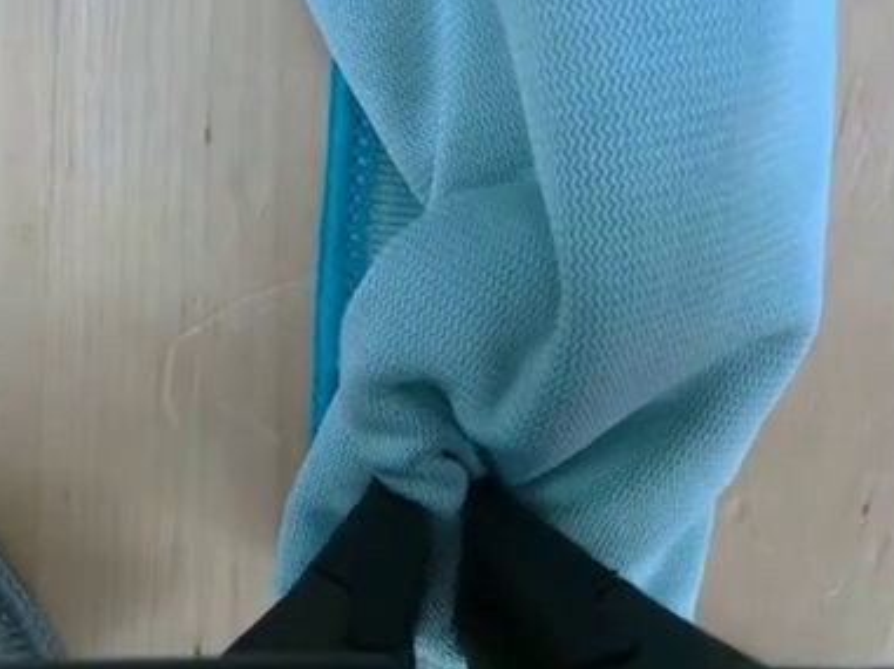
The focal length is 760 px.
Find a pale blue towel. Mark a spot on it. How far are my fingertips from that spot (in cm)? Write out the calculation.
Where the fingertips would meet: pixel (443, 523), depth ≈ 11.0 cm
Pale blue towel: pixel (583, 315), depth ≈ 10.0 cm
Ahead = object depth − fingertip depth = 10.0 − 11.0 = -1.0 cm
Right of the fingertips ≈ 1.8 cm
Down from the fingertips ≈ -2.9 cm
Distance = √(ahead² + right² + down²) = √((-1.0)² + 1.8² + (-2.9)²) = 3.6 cm
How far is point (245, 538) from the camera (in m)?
0.130
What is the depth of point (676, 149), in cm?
9.8
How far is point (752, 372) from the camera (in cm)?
10.8
